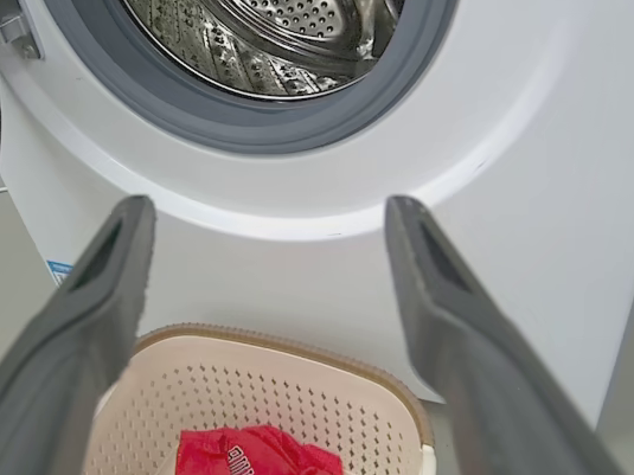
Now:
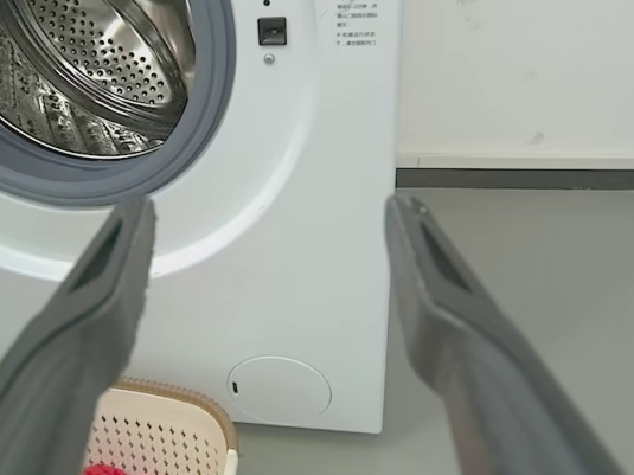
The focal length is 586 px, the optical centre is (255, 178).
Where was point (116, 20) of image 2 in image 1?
out of view
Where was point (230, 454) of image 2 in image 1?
[425, 450]
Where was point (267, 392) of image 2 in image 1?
hidden
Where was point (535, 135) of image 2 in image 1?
out of view
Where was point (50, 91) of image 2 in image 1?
[213, 24]
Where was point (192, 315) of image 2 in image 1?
[377, 282]
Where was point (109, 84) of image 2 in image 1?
[274, 16]
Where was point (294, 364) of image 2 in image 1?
hidden
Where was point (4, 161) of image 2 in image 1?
[175, 102]
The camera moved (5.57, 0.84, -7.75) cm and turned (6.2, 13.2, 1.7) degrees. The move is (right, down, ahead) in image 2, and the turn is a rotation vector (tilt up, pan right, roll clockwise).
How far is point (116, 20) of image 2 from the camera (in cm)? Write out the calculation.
In image 1: out of view, so can't triangulate
Depth by eye ≈ 86.6 cm
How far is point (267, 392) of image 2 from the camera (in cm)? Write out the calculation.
In image 1: hidden, so can't triangulate
Depth by eye ≈ 64.5 cm
